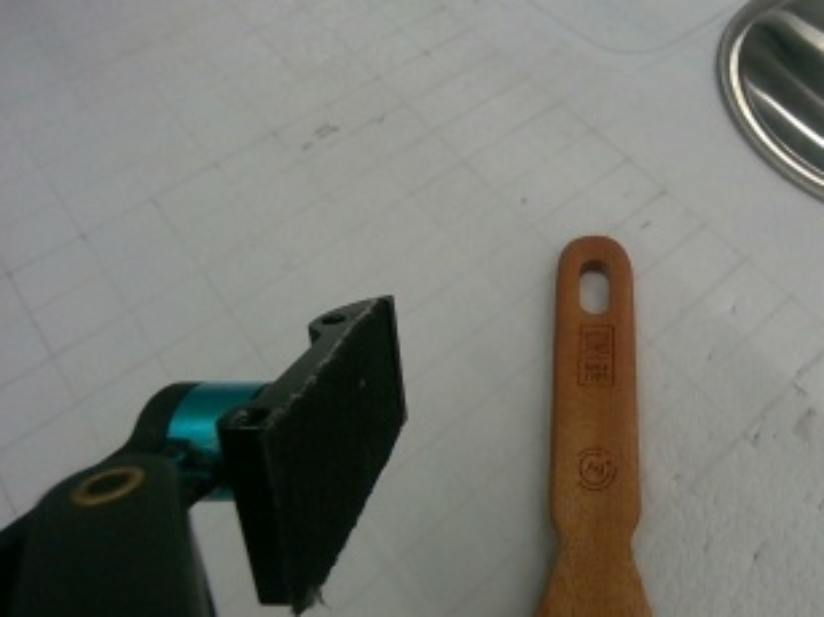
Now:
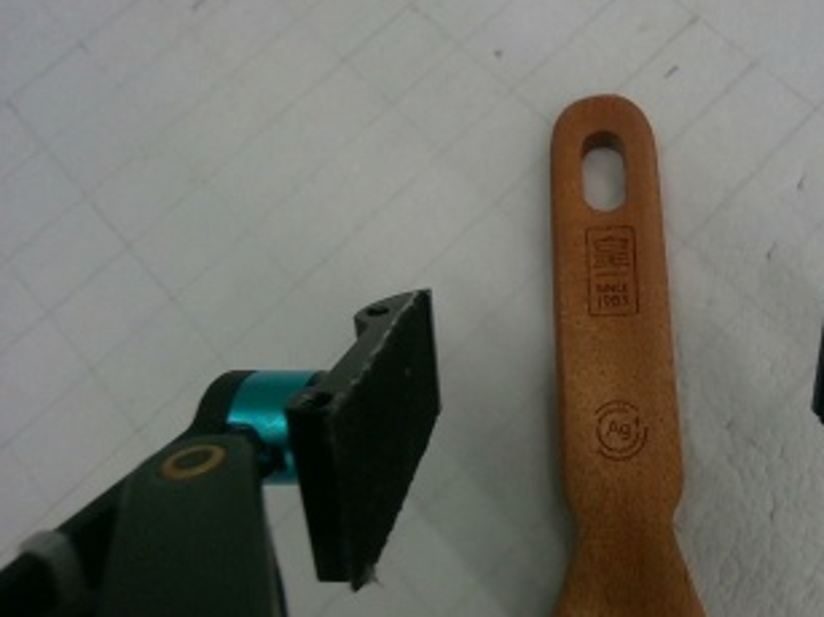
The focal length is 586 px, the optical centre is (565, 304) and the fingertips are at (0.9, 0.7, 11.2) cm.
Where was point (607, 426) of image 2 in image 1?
[586, 465]
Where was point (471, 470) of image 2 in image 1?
[477, 498]
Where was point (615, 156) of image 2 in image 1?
[603, 278]
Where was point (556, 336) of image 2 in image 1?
[553, 398]
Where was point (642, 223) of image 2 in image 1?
[620, 324]
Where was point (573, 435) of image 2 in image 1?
[560, 470]
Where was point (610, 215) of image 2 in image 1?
[597, 317]
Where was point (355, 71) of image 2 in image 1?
[418, 202]
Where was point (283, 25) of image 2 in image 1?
[368, 166]
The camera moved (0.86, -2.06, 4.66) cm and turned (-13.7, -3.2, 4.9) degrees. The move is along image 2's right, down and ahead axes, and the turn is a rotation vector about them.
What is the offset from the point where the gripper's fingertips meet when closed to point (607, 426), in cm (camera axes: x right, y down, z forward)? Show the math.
In image 1: (586, 465)
Lens distortion: small
Corrected for the turn = (586, 465) rotated by (13.7, 3.2, -4.9) degrees = (625, 318)
Shift in y = 318 - 426 = -108 px
Pixels from centre = 318 - 304 = 14 px
Depth = (focal length × move down - pixels from centre × move ahead) / shift = (586 × (-2.06) - 14 × 4.66) / (-108) = (-1207.16 - 65.24) / (-108) = -1272.4 / (-108) = 11.8 cm
Right of the camera = (x - centre x) × depth / focal length = (607 - 565) × 11.8 / 586 = 0.8 cm
Down from the camera = (y - centre y) × depth / focal length = (426 - 304) × 11.8 / 586 = 2.5 cm
Offset = (right, down, depth) - fingertips = (0.8, 2.5, 11.8) - (0.9, 0.7, 11.2) = (-0.1, 1.8, 0.6) cm
Between the fingers? no
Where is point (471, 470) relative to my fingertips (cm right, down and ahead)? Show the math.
In image 1: (477, 498)
Lens distortion: small
Corrected for the turn = (477, 498) rotated by (13.7, 3.2, -4.9) degrees = (524, 356)
Shift in y = 356 - 470 = -114 px
Pixels from centre = 356 - 304 = 52 px
Depth = (focal length × move down - pixels from centre × move ahead) / shift = (586 × (-2.06) - 52 × 4.66) / (-114) = (-1207.16 - 242.32) / (-114) = -1449.48 / (-114) = 12.7 cm
Right of the camera = (x - centre x) × depth / focal length = (471 - 565) × 12.7 / 586 = -2.0 cm
Down from the camera = (y - centre y) × depth / focal length = (470 - 304) × 12.7 / 586 = 3.6 cm
Offset = (right, down, depth) - fingertips = (-2.0, 3.6, 12.7) - (0.9, 0.7, 11.2) = (-2.9, 2.9, 1.5) cm
Between the fingers? no
